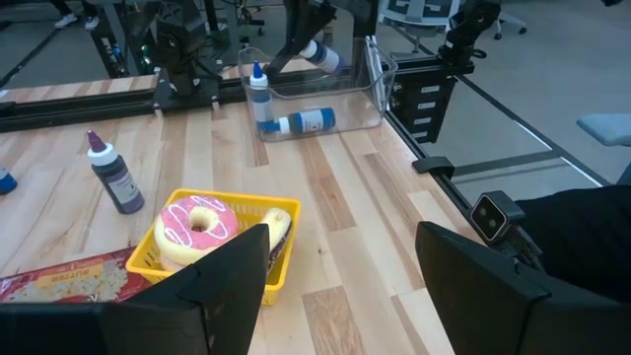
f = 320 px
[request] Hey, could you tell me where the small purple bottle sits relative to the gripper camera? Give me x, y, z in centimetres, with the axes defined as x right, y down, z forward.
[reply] (-25.0, -1.4, 38.3)
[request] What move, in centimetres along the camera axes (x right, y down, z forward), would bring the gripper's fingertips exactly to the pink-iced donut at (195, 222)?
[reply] (-14.0, 2.5, 23.0)
